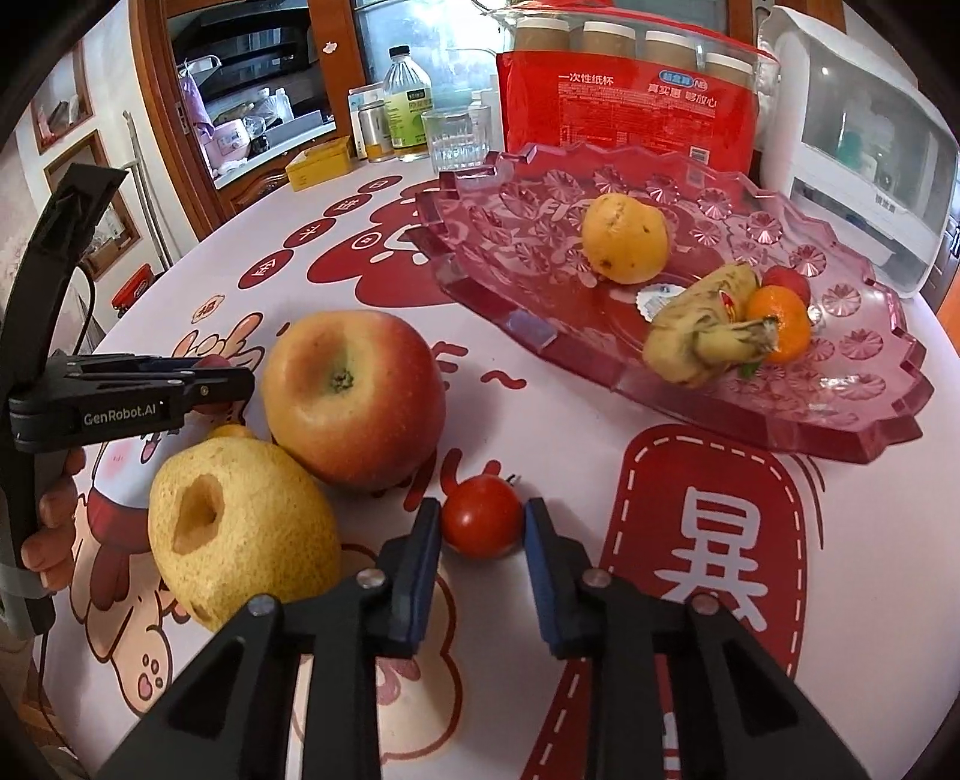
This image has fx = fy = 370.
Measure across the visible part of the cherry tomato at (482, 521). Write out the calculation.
True span ≈ 2.8 cm
Edges: (482, 474), (482, 559)
Apparent span = 559 - 474 = 85 px
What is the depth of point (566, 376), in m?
0.169
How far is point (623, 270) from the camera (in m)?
0.183
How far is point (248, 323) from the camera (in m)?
0.231
